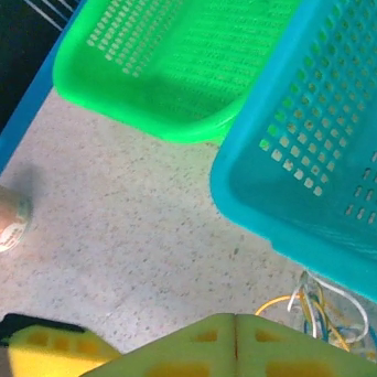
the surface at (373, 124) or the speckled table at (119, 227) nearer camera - The surface at (373, 124)
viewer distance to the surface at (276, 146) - 10.9 inches
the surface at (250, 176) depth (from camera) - 10.4 inches
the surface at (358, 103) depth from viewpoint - 12.6 inches
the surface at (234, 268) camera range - 13.8 inches
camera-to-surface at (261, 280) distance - 13.1 inches
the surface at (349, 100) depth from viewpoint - 12.2 inches
